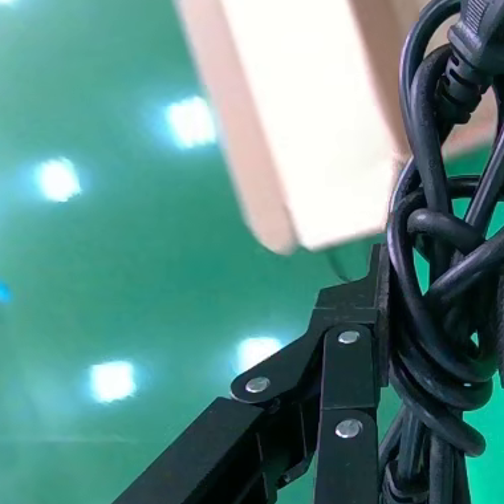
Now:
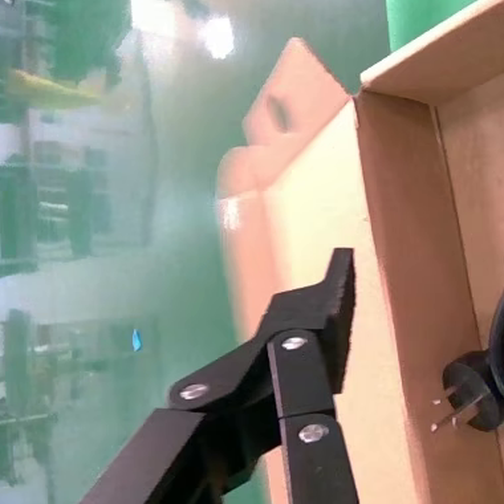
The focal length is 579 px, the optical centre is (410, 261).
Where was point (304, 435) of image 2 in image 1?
on the gripper
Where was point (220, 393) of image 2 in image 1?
on the gripper
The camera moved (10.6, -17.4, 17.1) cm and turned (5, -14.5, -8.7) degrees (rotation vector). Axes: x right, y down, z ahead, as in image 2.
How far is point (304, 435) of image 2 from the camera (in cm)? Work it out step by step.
Match in image 1: it moves with the camera, so can't triangulate
Estimated depth: about 9.6 cm
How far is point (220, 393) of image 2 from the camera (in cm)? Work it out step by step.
Match in image 1: it moves with the camera, so can't triangulate
Estimated depth: about 10.8 cm
